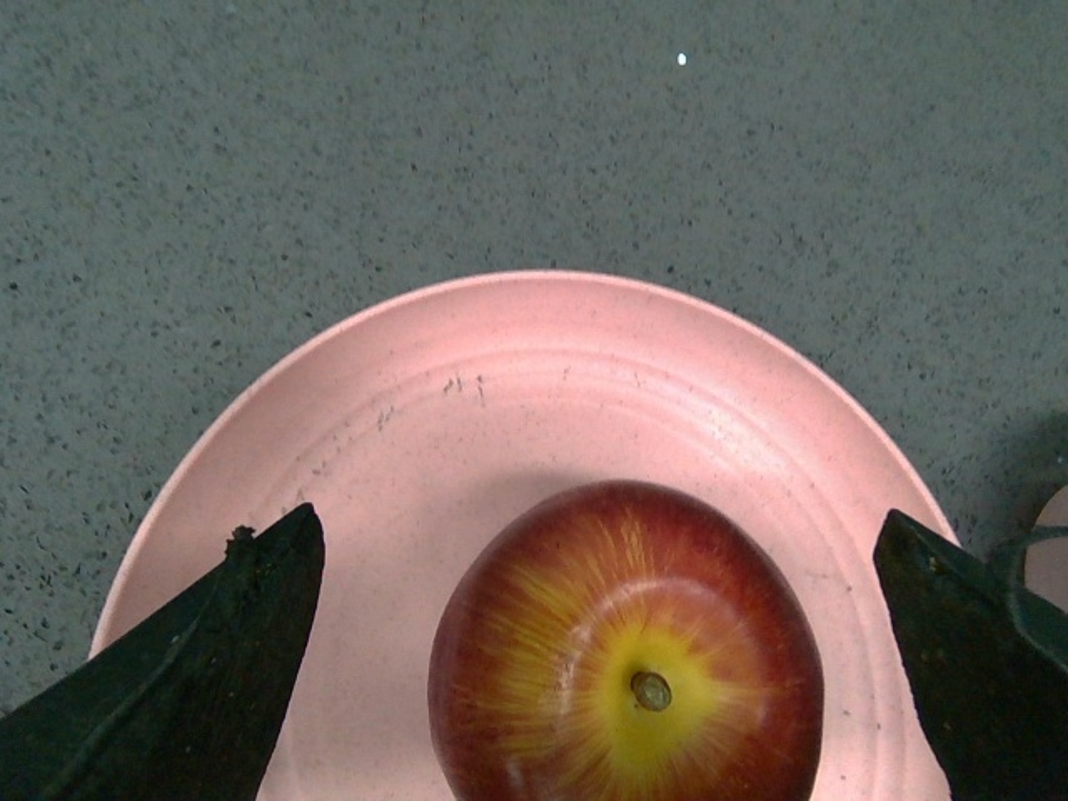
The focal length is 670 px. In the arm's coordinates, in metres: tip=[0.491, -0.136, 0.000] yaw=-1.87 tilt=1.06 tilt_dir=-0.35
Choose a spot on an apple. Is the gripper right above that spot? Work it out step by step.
Apple: pixel (624, 654)
Where the gripper would land: (579, 568)
Offset right in the picture ≈ 0.008 m
Offset up in the picture ≈ -0.014 m
Picture right, in the arm's axes = (cos(yaw), sin(yaw)) = (cos(-1.87), sin(-1.87)) = (-0.295, -0.956)
Picture up, in the arm's axes = (-sin(yaw), cos(yaw)) = (0.956, -0.295)
Move = offset right * picture right + offset up * picture up = 0.008 * (-0.295, -0.956) + (-0.014) * (0.956, -0.295) = (-0.016, -0.004) m
Goal = tip + move = (0.491, -0.136) + (-0.016, -0.004) = (0.475, -0.140) m
Distance to move = sqrt((-0.016)^2 + (-0.004)^2) = 0.016 m
Lined up (within 0.02 m)? 0.016 < 0.02, so yes
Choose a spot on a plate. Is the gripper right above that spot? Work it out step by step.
Plate: pixel (469, 399)
Where the gripper would land: (579, 568)
Offset right in the picture ≈ -0.022 m
Offset up in the picture ≈ 0.068 m
Picture right, in the arm's axes = (cos(yaw), sin(yaw)) = (cos(-1.87), sin(-1.87)) = (-0.295, -0.956)
Picture up, in the arm's axes = (-sin(yaw), cos(yaw)) = (0.956, -0.295)
Move = offset right * picture right + offset up * picture up = -0.022 * (-0.295, -0.956) + 0.068 * (0.956, -0.295) = (0.071, 0.001) m
Goal = tip + move = (0.491, -0.136) + (0.071, 0.001) = (0.562, -0.135) m
Distance to move = sqrt(0.071^2 + 0.001^2) = 0.071 m
Lined up (within 0.02 m)? 0.071 >= 0.02, so no
